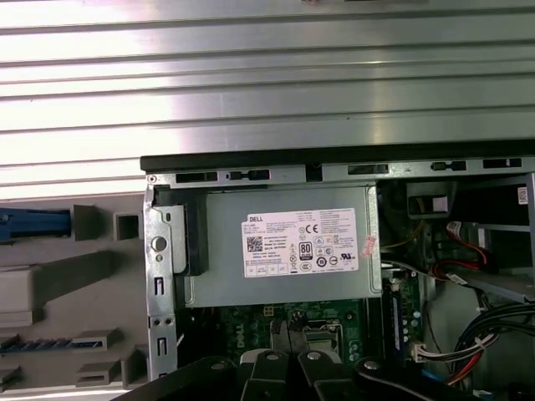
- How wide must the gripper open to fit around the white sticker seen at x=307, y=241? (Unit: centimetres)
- Just about 4.2 centimetres.
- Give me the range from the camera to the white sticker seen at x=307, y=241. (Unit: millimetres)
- Approximately 223 millimetres.
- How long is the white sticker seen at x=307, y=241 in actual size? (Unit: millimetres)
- My estimate is 77 millimetres.
